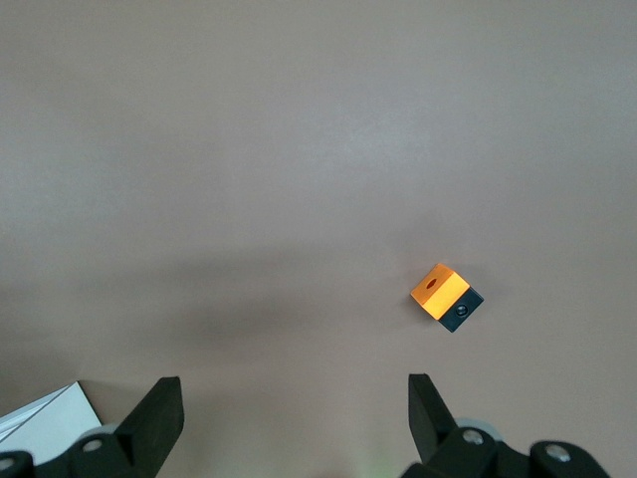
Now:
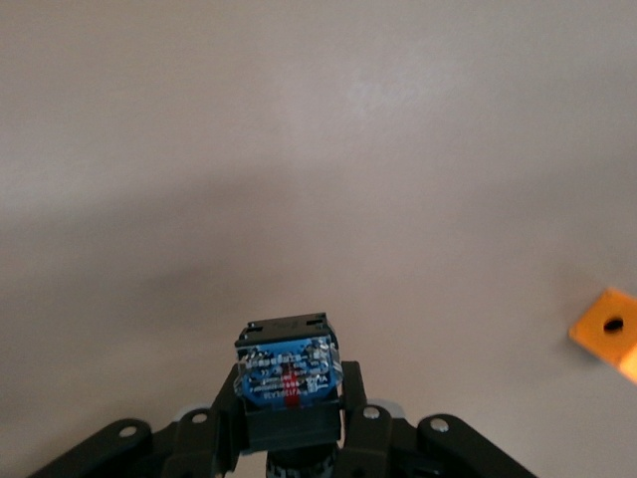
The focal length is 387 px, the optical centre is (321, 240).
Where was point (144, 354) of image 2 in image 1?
[110, 266]
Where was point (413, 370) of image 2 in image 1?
[296, 306]
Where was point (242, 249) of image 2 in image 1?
[186, 201]
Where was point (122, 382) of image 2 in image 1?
[92, 285]
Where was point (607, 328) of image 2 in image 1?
[428, 285]
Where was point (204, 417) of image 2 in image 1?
on the gripper
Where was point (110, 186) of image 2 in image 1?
[108, 149]
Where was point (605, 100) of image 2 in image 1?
[432, 132]
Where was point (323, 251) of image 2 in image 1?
[239, 209]
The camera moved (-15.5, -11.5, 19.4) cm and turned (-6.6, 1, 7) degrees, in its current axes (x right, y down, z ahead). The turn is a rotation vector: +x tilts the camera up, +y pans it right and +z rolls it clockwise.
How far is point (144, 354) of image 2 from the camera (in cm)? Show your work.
In image 1: (110, 266)
Lens distortion: small
Corrected for the turn = (110, 266) rotated by (6.6, -1, -7) degrees = (104, 248)
Shift in y = 248 - 354 = -106 px
Pixels from centre = 248 - 240 = 8 px
Depth = (focal length * move down - pixels from centre * move ahead) / shift = (387 * (-11.5) - 8 * 19.4) / (-106) = (-4450.5 - 155.2) / (-106) = -4605.7 / (-106) = 43.4 cm
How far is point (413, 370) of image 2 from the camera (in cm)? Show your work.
In image 1: (296, 306)
Lens distortion: small
Corrected for the turn = (296, 306) rotated by (6.6, -1, -7) degrees = (295, 264)
Shift in x = 295 - 413 = -118 px
Pixels from centre = 295 - 321 = -26 px
Depth = (focal length * move right - pixels from centre * move ahead) / shift = (387 * (-15.5) - (-26) * 19.4) / (-118) = (-5998.5 - (-504.4)) / (-118) = -5494.1 / (-118) = 46.6 cm
